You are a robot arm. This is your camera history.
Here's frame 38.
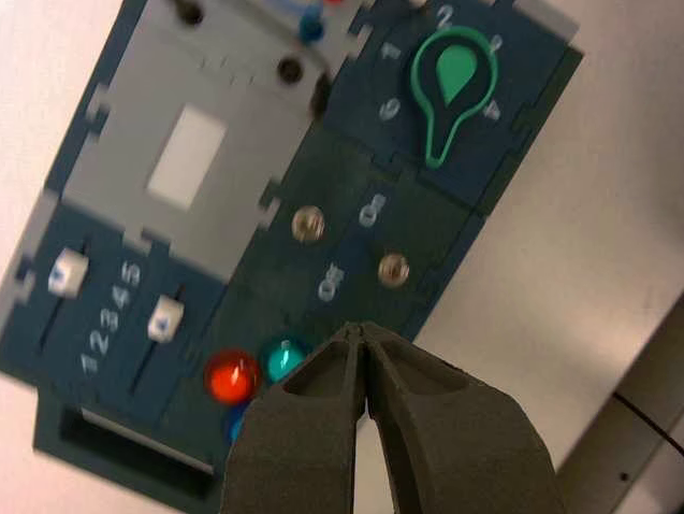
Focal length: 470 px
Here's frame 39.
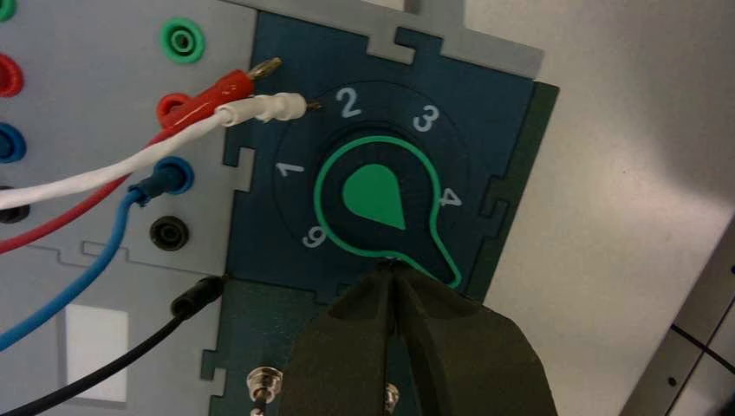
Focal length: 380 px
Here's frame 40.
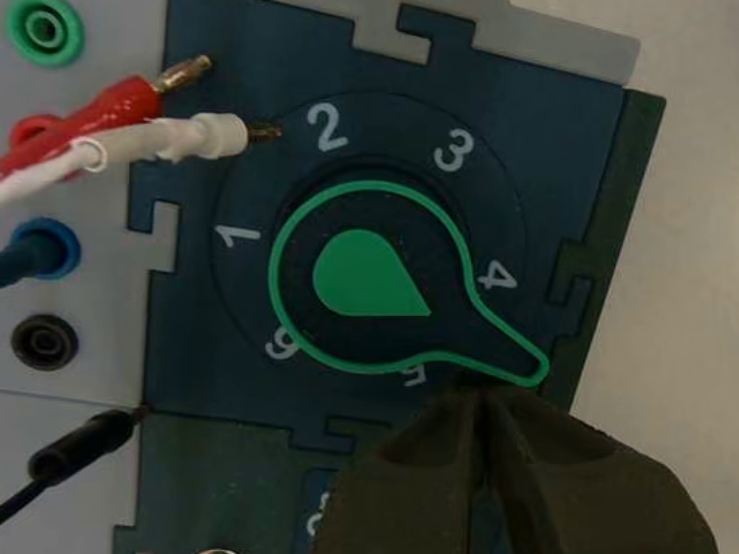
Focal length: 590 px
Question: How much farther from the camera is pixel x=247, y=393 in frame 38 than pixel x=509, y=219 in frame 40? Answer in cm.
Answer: 13.3 cm

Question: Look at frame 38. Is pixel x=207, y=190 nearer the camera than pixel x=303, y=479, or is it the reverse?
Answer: pixel x=303, y=479

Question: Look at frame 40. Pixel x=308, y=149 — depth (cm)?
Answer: approx. 13.1 cm

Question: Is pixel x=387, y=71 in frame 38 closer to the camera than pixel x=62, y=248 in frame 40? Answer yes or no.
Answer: no

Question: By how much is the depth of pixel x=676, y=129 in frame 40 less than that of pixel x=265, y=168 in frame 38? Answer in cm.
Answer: 3.4 cm

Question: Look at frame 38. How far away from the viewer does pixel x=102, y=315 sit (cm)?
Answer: approx. 25.8 cm

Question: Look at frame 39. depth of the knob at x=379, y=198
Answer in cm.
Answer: approx. 12.4 cm

